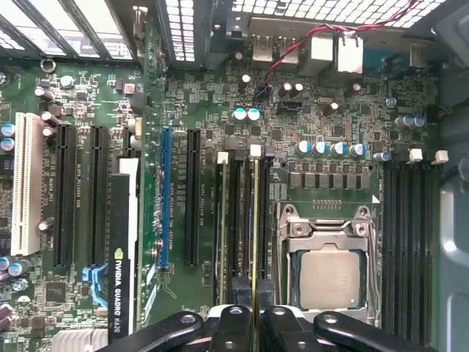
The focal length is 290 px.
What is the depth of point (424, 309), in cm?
21.3
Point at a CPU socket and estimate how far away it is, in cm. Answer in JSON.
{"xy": [330, 274], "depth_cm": 20.1}
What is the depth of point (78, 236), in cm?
18.9
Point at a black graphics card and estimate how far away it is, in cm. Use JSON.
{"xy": [121, 256], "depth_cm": 12.5}
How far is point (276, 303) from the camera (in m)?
0.201
